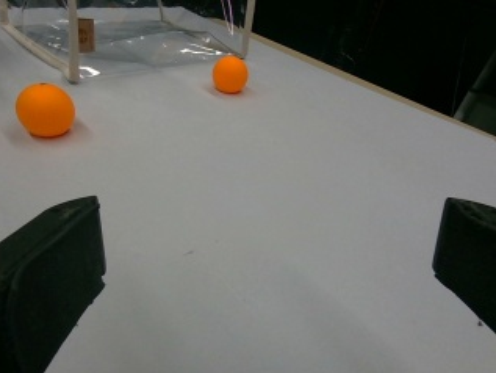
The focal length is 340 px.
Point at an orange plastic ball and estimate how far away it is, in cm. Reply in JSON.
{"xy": [44, 104], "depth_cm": 24.5}
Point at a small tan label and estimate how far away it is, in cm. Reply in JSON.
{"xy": [86, 22], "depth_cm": 32.4}
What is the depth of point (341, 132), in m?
0.36
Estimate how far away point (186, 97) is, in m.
0.36
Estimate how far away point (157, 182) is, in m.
0.25
